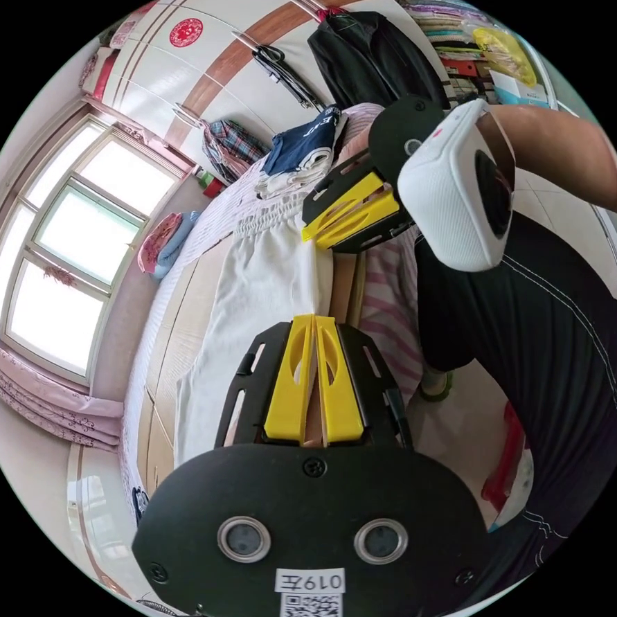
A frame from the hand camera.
**What's the z-distance of the spot at 133,329 from the camera (meters)? No need to be exact. Just the number.**
2.06

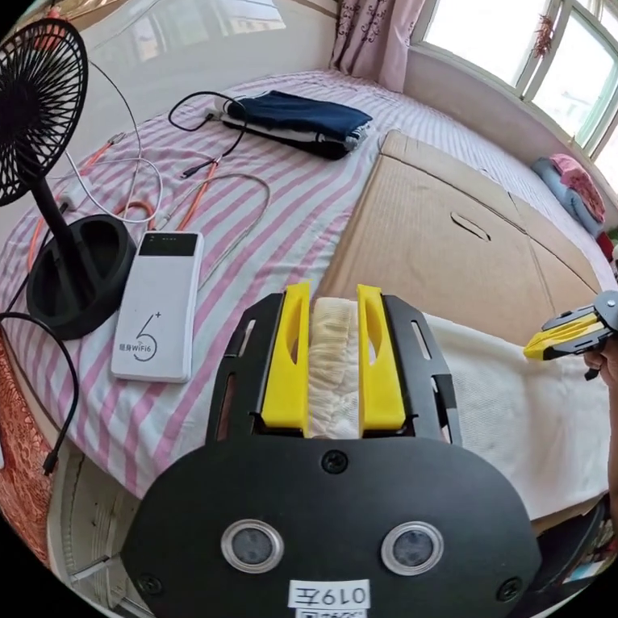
**What's the z-distance of the spot at 197,273 from the camera (meters)? No need to be exact. Just the number.**
0.34

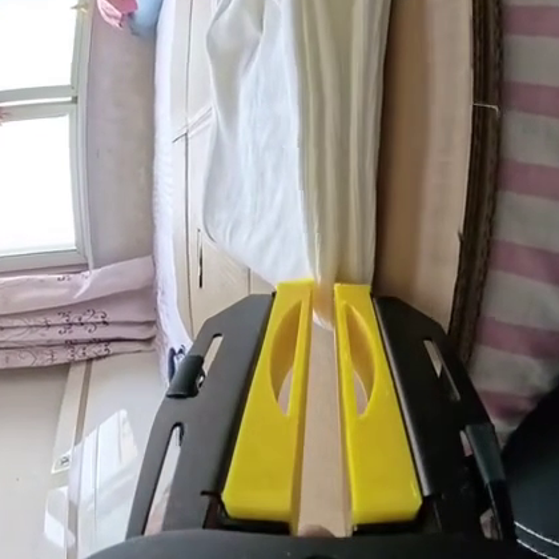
**What's the z-distance of the spot at 64,153 from the camera (meters)? No need to be exact. Just the number.**
2.89

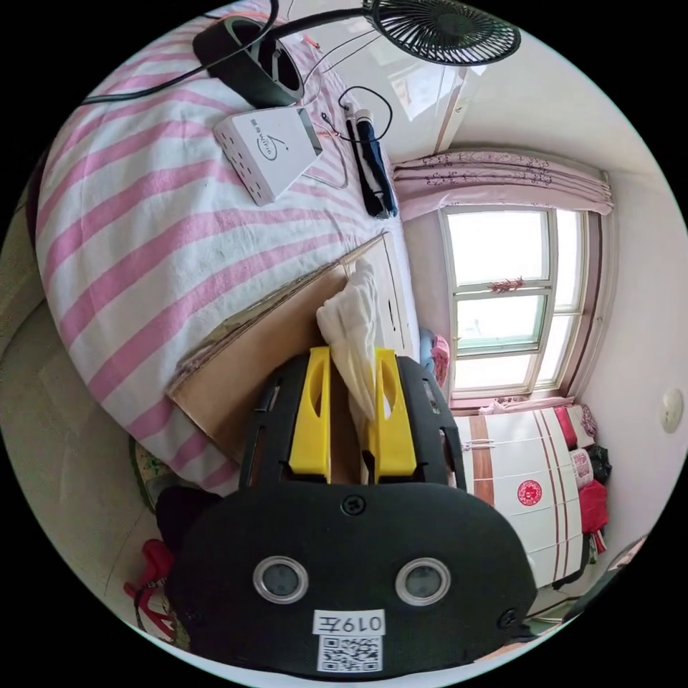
**What's the z-distance of the spot at 478,275 from the camera (meters)? No need to be exact. Just the number.**
2.82

